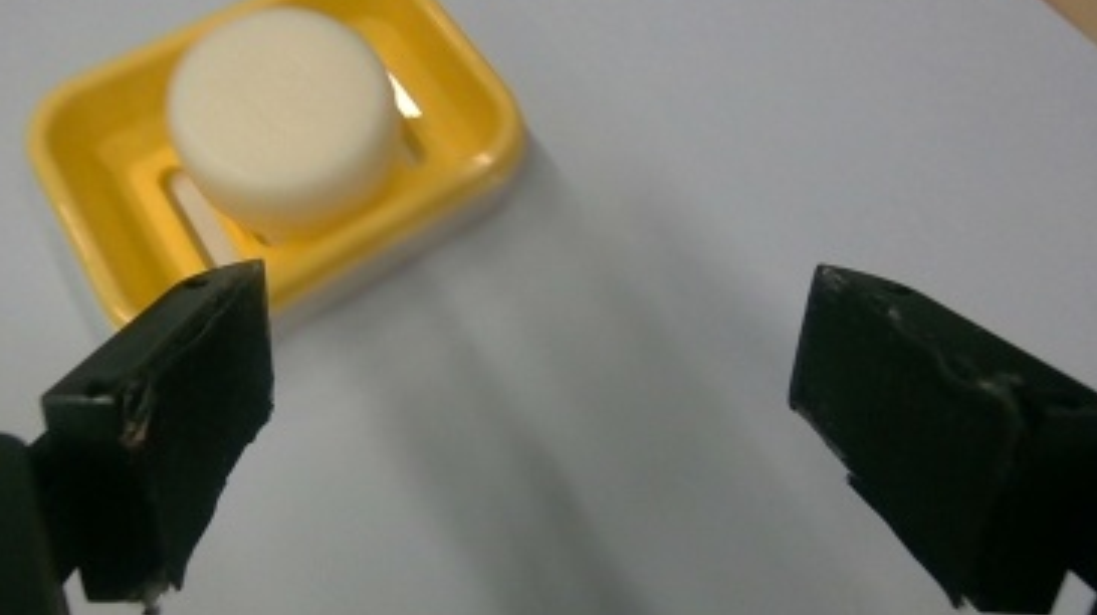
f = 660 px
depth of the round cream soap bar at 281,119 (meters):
0.179
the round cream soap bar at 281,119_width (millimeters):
61
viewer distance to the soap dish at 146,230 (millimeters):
201
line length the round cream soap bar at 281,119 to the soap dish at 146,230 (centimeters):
6.0
